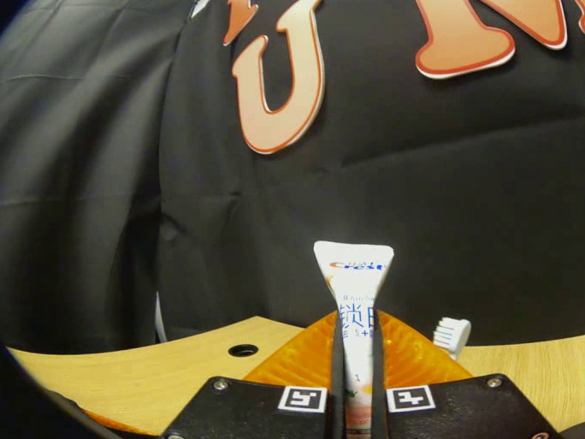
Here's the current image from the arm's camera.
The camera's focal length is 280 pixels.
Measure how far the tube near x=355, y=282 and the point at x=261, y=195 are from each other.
15.3 inches
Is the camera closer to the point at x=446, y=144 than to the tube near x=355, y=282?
no
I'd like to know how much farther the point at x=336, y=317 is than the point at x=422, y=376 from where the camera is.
2.4 inches
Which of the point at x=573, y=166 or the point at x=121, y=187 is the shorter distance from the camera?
the point at x=573, y=166
